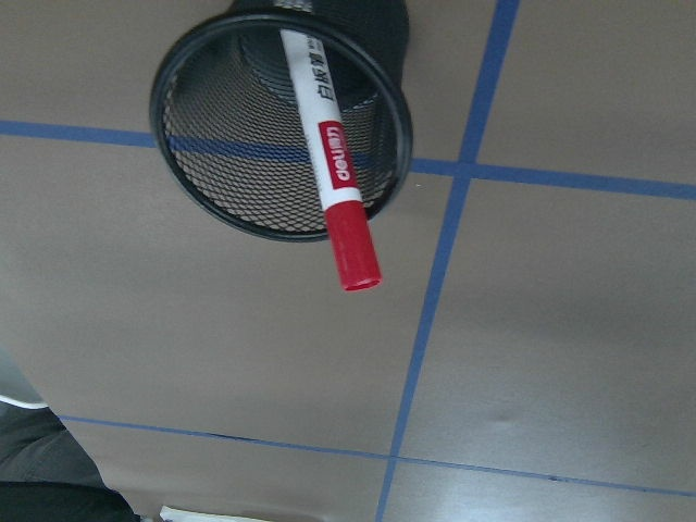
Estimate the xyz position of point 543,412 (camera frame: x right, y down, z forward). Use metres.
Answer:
(0.182, 0.139, 0.470)

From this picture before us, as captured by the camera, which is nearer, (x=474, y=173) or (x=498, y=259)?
(x=474, y=173)

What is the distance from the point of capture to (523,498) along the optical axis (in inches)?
24.23

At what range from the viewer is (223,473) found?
0.671 m

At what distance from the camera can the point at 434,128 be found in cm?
27.7

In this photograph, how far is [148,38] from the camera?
0.260m

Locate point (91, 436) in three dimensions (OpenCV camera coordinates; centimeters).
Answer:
(-32.1, 21.8, 63.2)

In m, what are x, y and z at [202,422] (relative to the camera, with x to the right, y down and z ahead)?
(-0.163, 0.179, 0.567)

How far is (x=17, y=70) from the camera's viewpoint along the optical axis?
0.282m

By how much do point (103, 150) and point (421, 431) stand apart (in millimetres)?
394

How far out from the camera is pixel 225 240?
359 mm

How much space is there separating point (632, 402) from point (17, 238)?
0.523m

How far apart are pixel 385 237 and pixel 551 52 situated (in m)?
0.147

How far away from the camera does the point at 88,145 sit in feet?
1.029

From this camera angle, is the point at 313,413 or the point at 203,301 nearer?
the point at 203,301

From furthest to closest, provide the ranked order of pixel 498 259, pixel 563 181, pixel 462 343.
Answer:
pixel 462 343 → pixel 498 259 → pixel 563 181

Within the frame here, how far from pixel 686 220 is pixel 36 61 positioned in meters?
0.383

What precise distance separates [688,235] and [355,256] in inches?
9.39

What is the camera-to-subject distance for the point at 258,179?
23.1 centimetres

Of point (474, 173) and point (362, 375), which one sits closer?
point (474, 173)

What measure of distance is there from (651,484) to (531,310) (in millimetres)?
336

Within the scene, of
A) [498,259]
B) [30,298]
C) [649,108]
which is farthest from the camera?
[30,298]

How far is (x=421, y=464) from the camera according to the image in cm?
58.1
